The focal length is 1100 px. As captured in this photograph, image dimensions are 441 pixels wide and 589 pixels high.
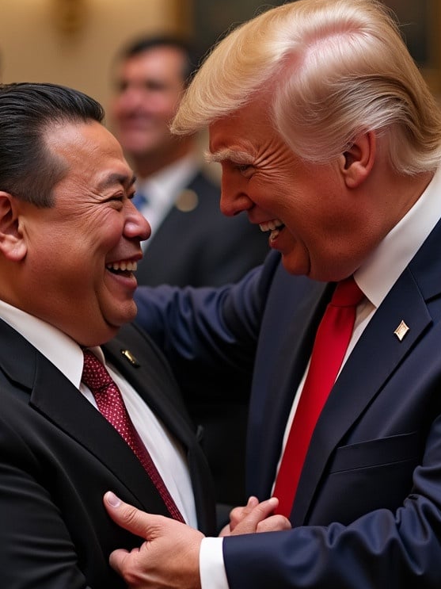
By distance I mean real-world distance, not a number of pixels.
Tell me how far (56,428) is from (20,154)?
52 centimetres

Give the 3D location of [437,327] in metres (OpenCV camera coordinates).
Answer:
(0.41, 0.06, 2.08)

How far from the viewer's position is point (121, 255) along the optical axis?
224 centimetres

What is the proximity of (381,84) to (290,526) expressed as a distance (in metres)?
0.88

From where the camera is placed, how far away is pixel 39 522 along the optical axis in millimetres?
1856

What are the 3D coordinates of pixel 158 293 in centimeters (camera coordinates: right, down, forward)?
(-17, 0, 301)

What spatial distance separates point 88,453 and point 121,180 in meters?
0.56

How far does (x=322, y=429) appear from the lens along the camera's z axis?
215 centimetres

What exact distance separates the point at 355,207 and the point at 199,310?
2.56 feet

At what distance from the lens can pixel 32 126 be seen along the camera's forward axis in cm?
210

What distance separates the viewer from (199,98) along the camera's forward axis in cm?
227

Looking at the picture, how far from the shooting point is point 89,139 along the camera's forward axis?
7.11 feet

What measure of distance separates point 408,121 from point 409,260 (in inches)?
10.8

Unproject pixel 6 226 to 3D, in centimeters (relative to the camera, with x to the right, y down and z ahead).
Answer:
(-41, -13, 209)

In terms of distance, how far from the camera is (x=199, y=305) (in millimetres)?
2894

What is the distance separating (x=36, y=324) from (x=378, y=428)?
69 cm

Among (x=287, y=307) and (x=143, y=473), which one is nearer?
(x=143, y=473)

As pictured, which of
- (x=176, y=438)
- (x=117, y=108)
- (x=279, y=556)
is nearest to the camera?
(x=279, y=556)

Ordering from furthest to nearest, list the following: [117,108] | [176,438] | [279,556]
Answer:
[117,108]
[176,438]
[279,556]

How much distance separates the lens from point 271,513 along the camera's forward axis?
2191mm

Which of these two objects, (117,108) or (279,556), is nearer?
(279,556)

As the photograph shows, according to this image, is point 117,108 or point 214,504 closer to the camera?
point 214,504

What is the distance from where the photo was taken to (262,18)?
2308 millimetres
